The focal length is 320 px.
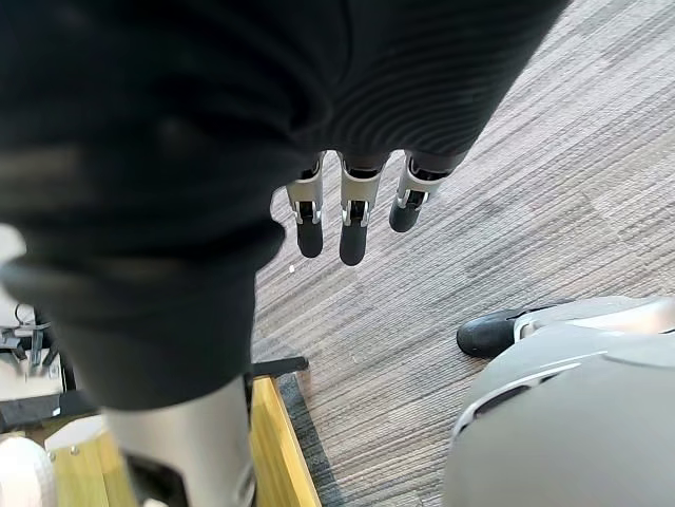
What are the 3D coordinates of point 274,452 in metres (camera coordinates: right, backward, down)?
(-0.092, -0.543, 0.314)

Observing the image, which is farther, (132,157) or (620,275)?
(620,275)

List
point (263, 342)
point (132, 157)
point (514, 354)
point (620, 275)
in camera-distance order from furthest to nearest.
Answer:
point (263, 342), point (620, 275), point (514, 354), point (132, 157)

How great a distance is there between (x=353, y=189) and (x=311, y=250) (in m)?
0.049

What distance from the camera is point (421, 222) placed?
0.588m

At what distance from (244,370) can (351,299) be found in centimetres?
57.3

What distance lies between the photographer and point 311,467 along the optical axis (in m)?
0.626

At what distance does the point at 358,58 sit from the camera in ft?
0.167

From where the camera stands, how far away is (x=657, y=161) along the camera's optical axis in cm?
44.3

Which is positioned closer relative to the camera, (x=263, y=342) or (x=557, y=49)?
(x=557, y=49)

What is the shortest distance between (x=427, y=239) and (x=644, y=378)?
0.491 metres

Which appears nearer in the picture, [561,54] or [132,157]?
[132,157]

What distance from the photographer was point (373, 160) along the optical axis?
10.7 cm

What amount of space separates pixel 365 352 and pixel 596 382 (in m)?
0.512

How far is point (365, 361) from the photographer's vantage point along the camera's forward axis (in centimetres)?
60.3

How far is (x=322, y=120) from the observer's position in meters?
0.060

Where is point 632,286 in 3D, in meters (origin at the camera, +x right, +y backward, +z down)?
(0.419, -0.440, 0.027)

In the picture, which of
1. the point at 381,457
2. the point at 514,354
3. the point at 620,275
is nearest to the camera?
the point at 514,354

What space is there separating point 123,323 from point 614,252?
0.597m

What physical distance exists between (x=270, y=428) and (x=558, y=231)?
1.850 ft

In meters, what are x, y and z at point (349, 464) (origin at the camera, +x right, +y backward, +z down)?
(0.038, -0.593, 0.364)

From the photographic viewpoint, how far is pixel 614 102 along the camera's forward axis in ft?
1.558

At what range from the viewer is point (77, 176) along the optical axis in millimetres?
37
